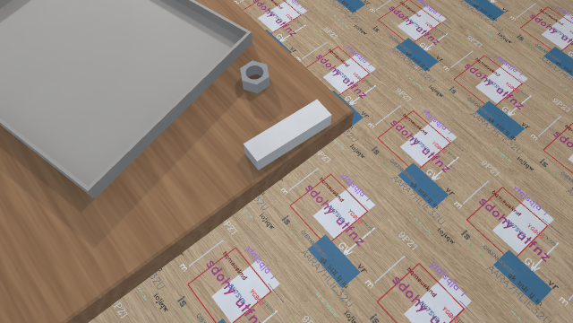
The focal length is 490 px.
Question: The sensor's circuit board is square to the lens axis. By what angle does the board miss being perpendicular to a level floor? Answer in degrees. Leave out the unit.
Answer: 61

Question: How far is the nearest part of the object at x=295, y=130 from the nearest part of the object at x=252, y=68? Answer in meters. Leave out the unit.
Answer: 0.047

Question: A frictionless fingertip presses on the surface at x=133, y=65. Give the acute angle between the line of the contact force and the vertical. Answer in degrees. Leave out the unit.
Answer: 0

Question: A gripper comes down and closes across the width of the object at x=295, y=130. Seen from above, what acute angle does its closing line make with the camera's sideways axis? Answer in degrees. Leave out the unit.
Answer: 56

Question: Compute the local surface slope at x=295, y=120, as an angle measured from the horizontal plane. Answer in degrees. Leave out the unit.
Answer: 0

